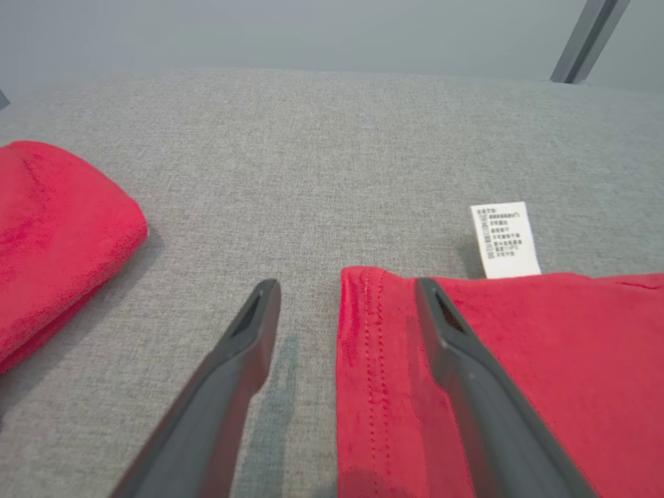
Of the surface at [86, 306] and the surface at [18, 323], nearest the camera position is the surface at [18, 323].
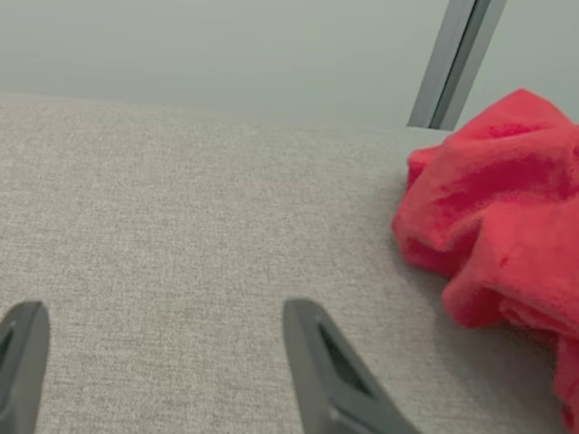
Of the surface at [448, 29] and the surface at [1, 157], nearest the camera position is the surface at [1, 157].
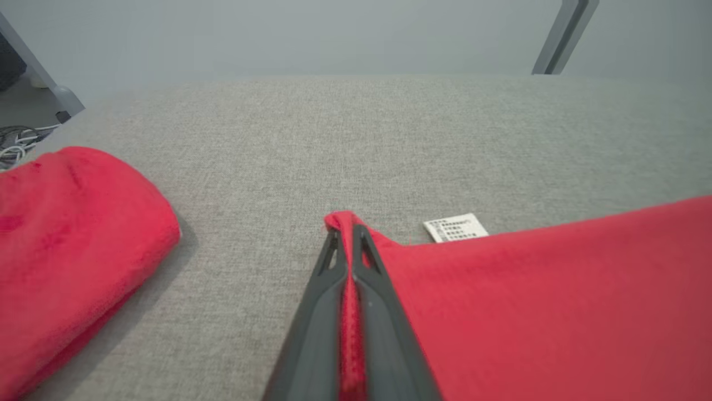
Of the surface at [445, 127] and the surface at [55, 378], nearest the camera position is the surface at [55, 378].
